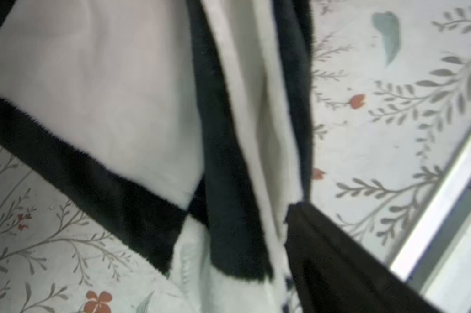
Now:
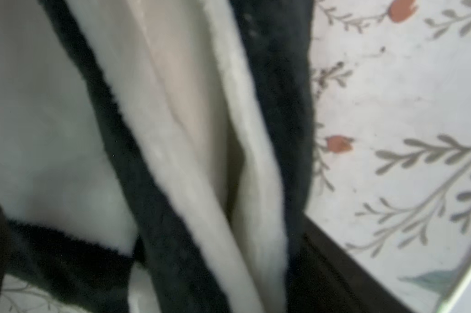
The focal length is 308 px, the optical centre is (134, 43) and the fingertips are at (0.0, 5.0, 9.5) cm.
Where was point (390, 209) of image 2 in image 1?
[342, 222]
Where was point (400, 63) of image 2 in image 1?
[354, 132]
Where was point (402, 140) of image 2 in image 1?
[352, 178]
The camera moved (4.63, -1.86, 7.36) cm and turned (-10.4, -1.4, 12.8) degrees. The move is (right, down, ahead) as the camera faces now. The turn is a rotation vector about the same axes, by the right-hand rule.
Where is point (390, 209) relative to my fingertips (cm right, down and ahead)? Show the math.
Match in image 1: (342, 222)
Lens distortion: small
With the camera's turn undone = (342, 222) rotated by (10.4, 1.4, -12.8) degrees = (365, 110)
Shift in y = 110 - 209 = -99 px
Pixels from centre = 110 - 43 = 67 px
Depth = (focal length * move down - pixels from centre * move ahead) / shift = (308 * (-1.86) - 67 * 7.36) / (-99) = (-572.88 - 493.12) / (-99) = -1066 / (-99) = 10.8 cm
Right of the camera ≈ 9.0 cm
Down from the camera ≈ 5.5 cm
From the fingertips = (right, down, depth) - fingertips = (9.0, 5.5, 10.8) - (0.0, 5.0, 9.5) = (9.0, 0.5, 1.3) cm
Would closing now pinch that exact spot? no
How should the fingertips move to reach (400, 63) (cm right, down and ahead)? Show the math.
Match in image 1: (354, 132)
Lens distortion: small, but non-square pixels can throw off triangulation
Depth by eye ≈ 9.3 cm
Right of the camera = (x - centre x) * depth / focal length = (400 - 134) * 9.3 / 308 = 8.0 cm
Down from the camera = (y - centre y) * depth / focal length = (63 - 43) * 9.3 / 308 = 0.6 cm
From the fingertips = (right, down, depth) - fingertips = (8.0, 0.6, 9.3) - (0.0, 5.0, 9.5) = (8.0, -4.4, -0.2) cm
Would closing now pinch that exact spot? no
